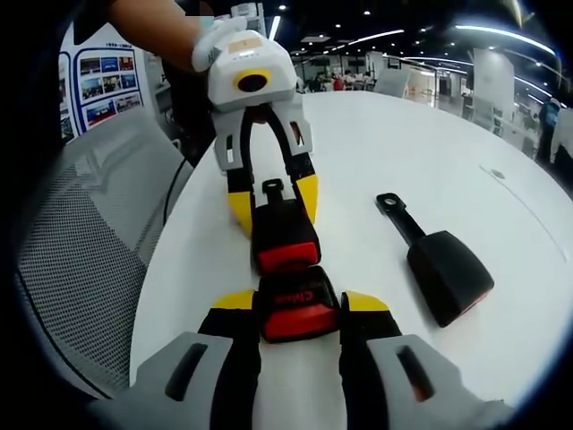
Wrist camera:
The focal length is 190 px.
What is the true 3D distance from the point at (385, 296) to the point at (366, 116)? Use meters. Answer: about 0.634 m
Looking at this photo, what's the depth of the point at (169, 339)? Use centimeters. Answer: about 10.4 cm
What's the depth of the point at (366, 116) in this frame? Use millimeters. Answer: about 571 mm
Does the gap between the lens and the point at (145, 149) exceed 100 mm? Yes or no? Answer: yes
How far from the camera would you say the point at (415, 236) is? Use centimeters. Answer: about 14.9 cm
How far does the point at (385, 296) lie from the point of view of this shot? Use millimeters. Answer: about 120 mm
